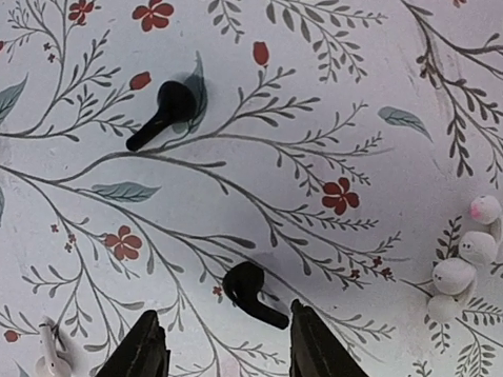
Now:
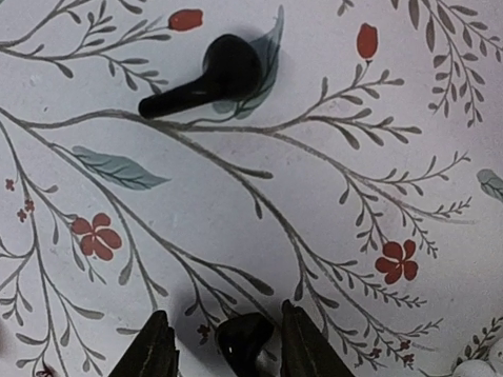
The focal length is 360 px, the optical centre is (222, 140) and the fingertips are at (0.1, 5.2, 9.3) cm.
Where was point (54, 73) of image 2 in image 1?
[65, 141]
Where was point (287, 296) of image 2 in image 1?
[266, 245]
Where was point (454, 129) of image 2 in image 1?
[345, 88]
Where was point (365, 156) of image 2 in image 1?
[284, 129]
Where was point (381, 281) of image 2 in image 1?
[333, 214]
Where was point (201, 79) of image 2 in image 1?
[157, 114]
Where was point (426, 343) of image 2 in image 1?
[396, 255]
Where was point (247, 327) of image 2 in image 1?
[242, 273]
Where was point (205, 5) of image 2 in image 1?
[150, 67]
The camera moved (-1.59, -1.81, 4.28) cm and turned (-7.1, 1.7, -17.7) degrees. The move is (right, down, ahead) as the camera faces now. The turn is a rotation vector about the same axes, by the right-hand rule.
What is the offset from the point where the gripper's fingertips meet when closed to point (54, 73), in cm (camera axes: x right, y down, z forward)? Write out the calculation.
In image 1: (65, 141)
Lens distortion: too large to triangulate
Estimated depth ≈ 9.7 cm
Right of the camera ≈ -5.0 cm
Down from the camera ≈ -2.0 cm
Offset = (right, down, depth) − fingertips = (-5.0, -2.0, 9.7) − (0.1, 5.2, 9.3) = (-5.1, -7.2, 0.4) cm
If I closed now, would that point be between the fingertips? no
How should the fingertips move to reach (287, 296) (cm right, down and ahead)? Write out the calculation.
In image 1: (266, 245)
Lens distortion: too large to triangulate
Estimated depth ≈ 9.4 cm
Right of the camera ≈ 1.8 cm
Down from the camera ≈ 4.4 cm
Offset = (right, down, depth) − fingertips = (1.8, 4.4, 9.4) − (0.1, 5.2, 9.3) = (1.7, -0.8, 0.1) cm
If I closed now, would that point be between the fingertips? yes
